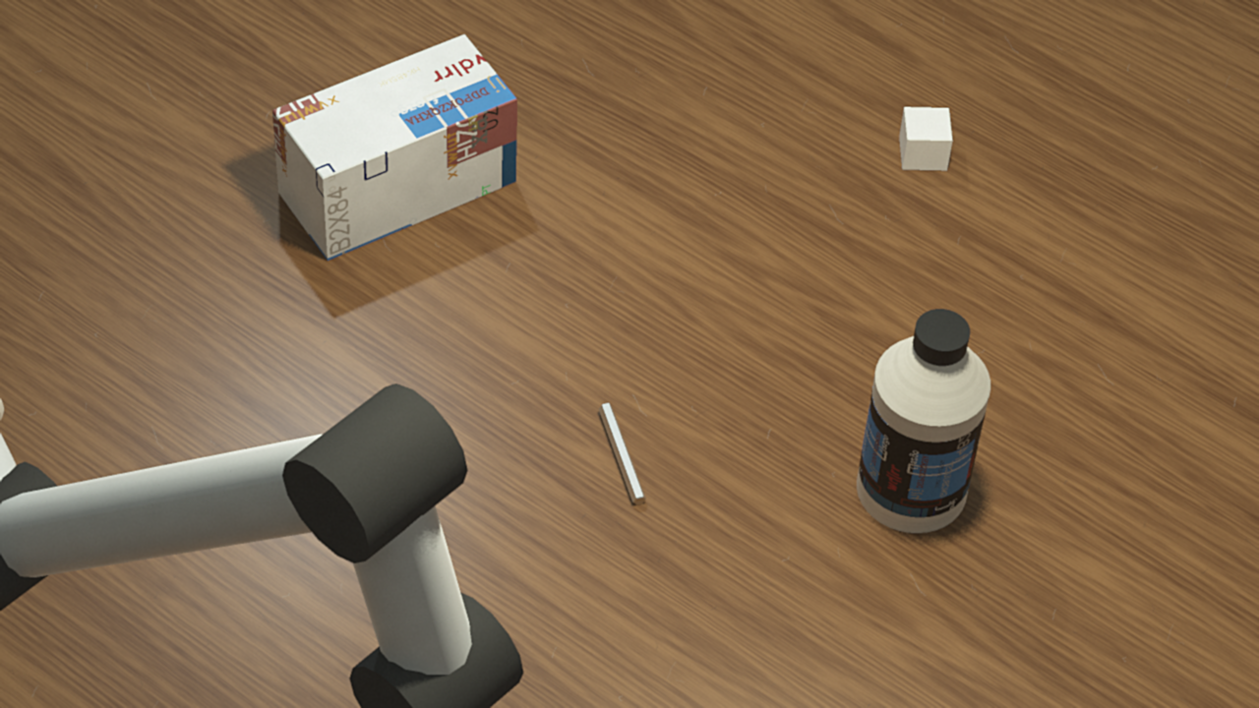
Query: Find the true width of the bottle.
1: 0.4 feet
2: 0.2 feet
3: 0.6 feet
4: 0.3 feet
Result: 2
Query: How wide does the cube near (926, 139) measure?
1: 0.1 feet
2: 0.2 feet
Result: 1
Query: What's the distance to the bottle from the camera position?
1: 1.7 feet
2: 5.2 feet
3: 8.9 feet
4: 3.0 feet
Result: 2
